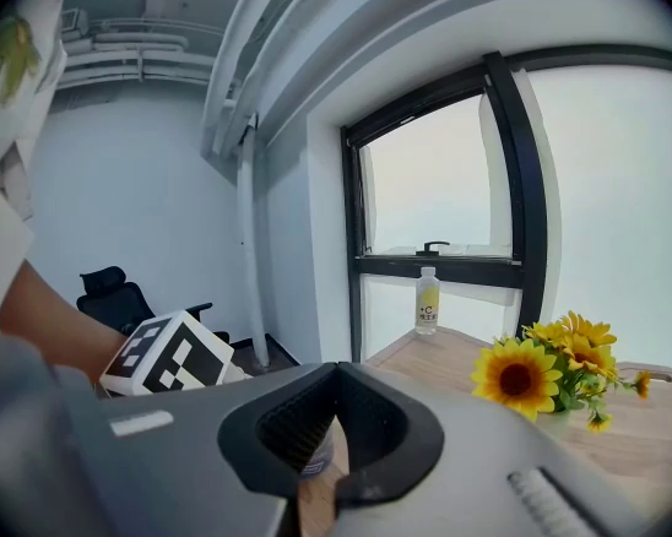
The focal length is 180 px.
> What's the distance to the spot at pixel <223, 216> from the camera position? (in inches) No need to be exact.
63 inches.
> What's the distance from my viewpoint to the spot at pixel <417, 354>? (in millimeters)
399 millimeters.
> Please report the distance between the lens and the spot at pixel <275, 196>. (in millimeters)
1338 millimeters.
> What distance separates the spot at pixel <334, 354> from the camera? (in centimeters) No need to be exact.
111 centimeters.
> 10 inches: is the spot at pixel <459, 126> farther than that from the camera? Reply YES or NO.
YES.
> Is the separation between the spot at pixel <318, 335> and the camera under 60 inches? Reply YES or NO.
YES.
